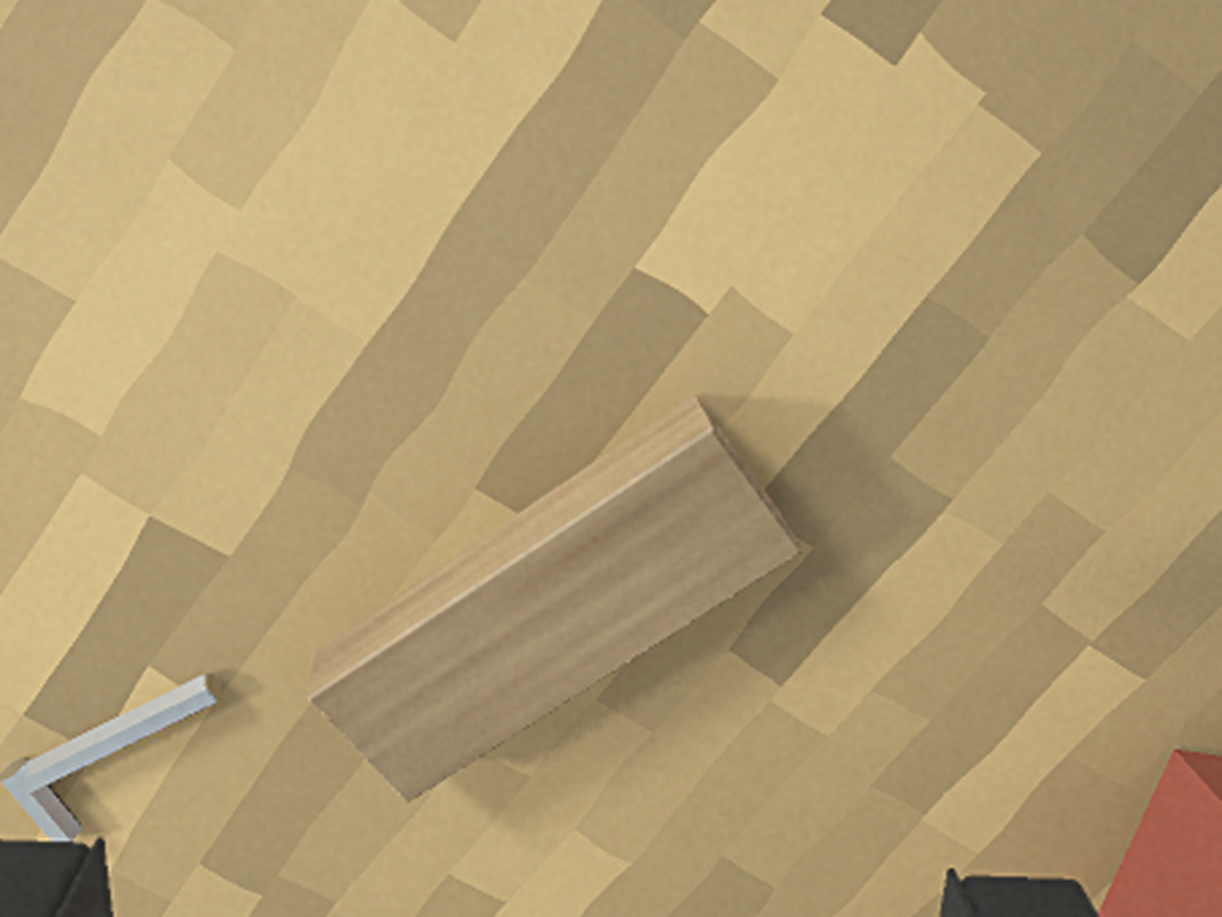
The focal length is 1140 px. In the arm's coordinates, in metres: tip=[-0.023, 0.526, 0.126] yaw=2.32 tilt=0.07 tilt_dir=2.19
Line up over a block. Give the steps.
Block: pixel (552, 601)
Where the gripper would land: (494, 495)
Offset right in the image ≈ 0.008 m
Offset up in the image ≈ -0.012 m
Image right, in the arm's axes = (cos(yaw), sin(yaw)) = (cos(2.32), sin(2.32)) = (-0.681, 0.732)
Image up, in the arm's axes = (-sin(yaw), cos(yaw)) = (-0.732, -0.681)
Move = offset right × image right + offset up × image up = 0.008 × (-0.681, 0.732) + (-0.012) × (-0.732, -0.681) = (0.003, 0.014) m
New position = tip + move = (-0.023, 0.526) + (0.003, 0.014) = (-0.020, 0.540) m
Distance to move = √(0.003² + 0.014²) = 0.014 m
Lined up already (within 0.02 m)? 0.014 < 0.02, so yes
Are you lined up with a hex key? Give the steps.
Hex key: pixel (95, 747)
Where the gripper would land: (494, 495)
Offset right in the image ≈ -0.063 m
Offset up in the image ≈ -0.043 m
Image right, in the arm's axes = (cos(yaw), sin(yaw)) = (cos(2.32), sin(2.32)) = (-0.681, 0.732)
Image up, in the arm's axes = (-sin(yaw), cos(yaw)) = (-0.732, -0.681)
Move = offset right × image right + offset up × image up = -0.063 × (-0.681, 0.732) + (-0.043) × (-0.732, -0.681) = (0.074, -0.017) m
New position = tip + move = (-0.023, 0.526) + (0.074, -0.017) = (0.051, 0.509) m
Distance to move = √(0.074² + (-0.017)²) = 0.076 m
Lined up (within 0.02 m)? 0.076 ≥ 0.02, so no
